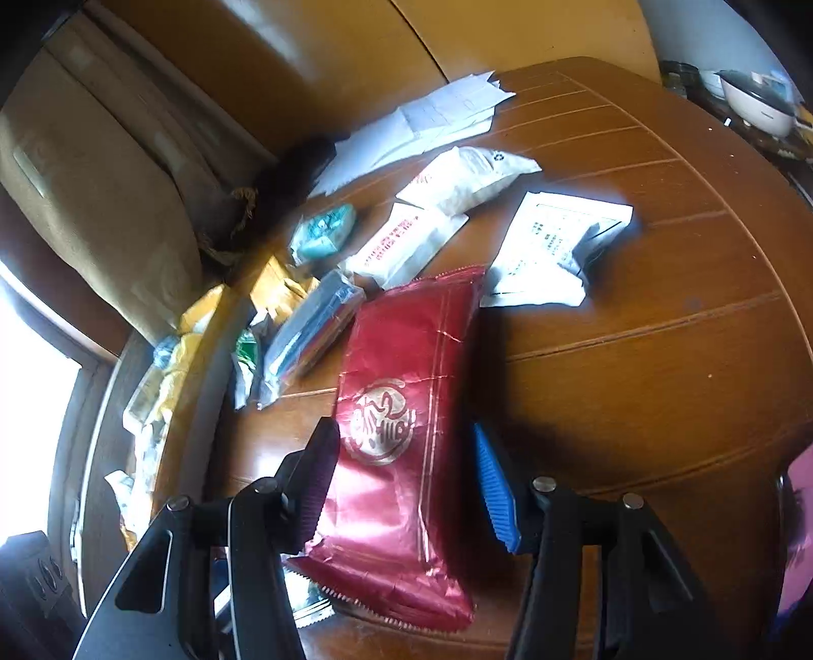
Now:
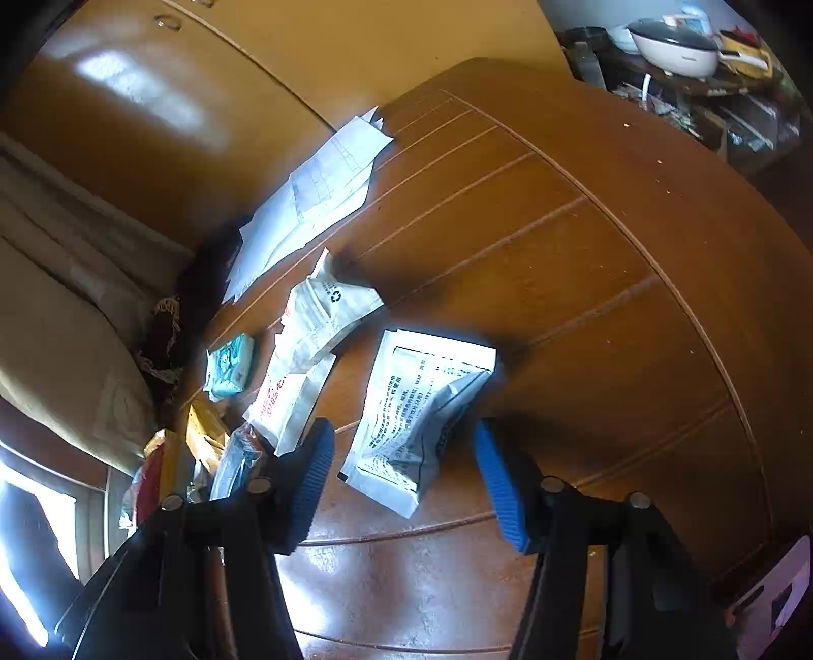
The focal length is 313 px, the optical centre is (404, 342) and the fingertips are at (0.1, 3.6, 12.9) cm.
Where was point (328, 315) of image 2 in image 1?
[491, 167]
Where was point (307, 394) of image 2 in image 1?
[434, 241]
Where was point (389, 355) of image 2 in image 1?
[531, 209]
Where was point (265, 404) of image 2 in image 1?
[376, 250]
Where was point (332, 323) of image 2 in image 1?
[496, 172]
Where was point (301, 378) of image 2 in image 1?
[431, 226]
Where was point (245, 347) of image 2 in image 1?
[350, 214]
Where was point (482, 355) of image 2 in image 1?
[620, 211]
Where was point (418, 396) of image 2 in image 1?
[559, 239]
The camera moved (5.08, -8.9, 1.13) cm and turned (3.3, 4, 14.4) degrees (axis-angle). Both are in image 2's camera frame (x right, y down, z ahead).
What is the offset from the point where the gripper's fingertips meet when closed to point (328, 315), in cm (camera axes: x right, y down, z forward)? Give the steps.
Same point in image 1: (491, 167)
Lens distortion: too large to triangulate
Depth ~ 15.3 cm
Right of the camera = (x - centre x) * depth / focal length = (328 - 404) * 15.3 / 313 = -3.7 cm
Down from the camera = (y - centre y) * depth / focal length = (315 - 342) * 15.3 / 313 = -1.3 cm
Offset = (right, down, depth) - fingertips = (-3.7, -1.3, 15.3) - (0.1, 3.6, 12.9) = (-3.8, -4.9, 2.4) cm
Between the fingers? no
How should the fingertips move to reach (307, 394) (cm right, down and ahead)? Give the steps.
Same point in image 1: (434, 241)
Lens distortion: small
With the camera's turn undone = (434, 241) rotated by (-3.3, -4, -14.4) degrees = (389, 259)
Shift in y = 259 - 394 = -135 px
Pixels from centre = 259 - 342 = -83 px
Depth = (focal length * move down - pixels from centre * move ahead) / shift = (313 * (-8.9) - (-83) * 1.13) / (-135) = (-2785.7 - (-93.79)) / (-135) = -2691.91 / (-135) = 19.9 cm
Right of the camera ~ -6.5 cm
Down from the camera ~ 3.5 cm
Offset = (right, down, depth) - fingertips = (-6.5, 3.5, 19.9) - (0.1, 3.6, 12.9) = (-6.6, -0.1, 7.0) cm
Between the fingers? no
